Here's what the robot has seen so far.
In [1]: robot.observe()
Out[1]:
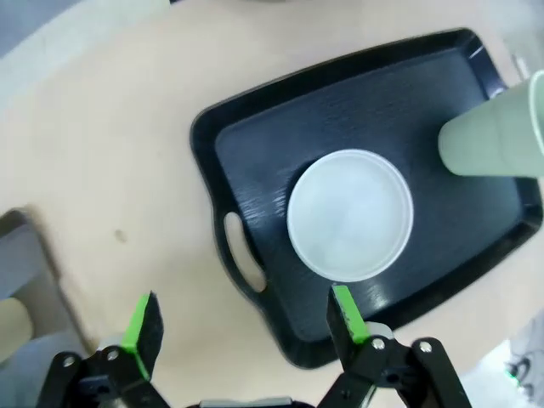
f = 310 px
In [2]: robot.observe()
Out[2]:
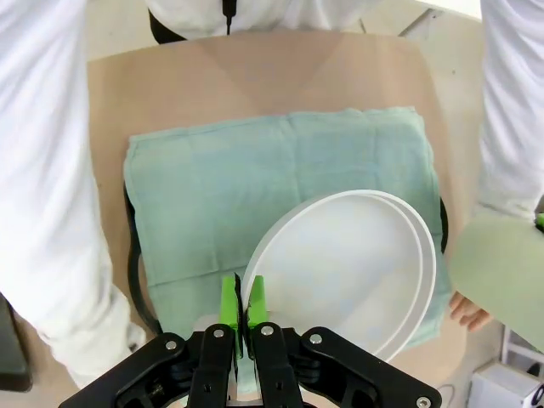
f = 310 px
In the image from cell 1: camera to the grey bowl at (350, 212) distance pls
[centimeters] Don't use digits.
Twenty-seven centimetres
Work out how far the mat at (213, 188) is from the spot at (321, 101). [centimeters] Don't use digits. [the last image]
Nineteen centimetres
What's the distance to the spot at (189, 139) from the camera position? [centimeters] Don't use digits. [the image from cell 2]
Thirty-six centimetres
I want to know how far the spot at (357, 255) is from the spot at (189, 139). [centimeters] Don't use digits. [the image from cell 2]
Twenty-six centimetres
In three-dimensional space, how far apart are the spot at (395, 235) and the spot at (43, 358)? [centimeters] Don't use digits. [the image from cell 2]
Forty-six centimetres
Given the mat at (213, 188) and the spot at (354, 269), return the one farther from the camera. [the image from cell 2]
The mat at (213, 188)
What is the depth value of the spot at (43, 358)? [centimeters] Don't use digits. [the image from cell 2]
Thirty-two centimetres
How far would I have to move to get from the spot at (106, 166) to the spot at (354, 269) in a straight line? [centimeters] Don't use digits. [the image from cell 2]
Thirty-one centimetres
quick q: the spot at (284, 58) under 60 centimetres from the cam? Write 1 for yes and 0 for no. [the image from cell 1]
1
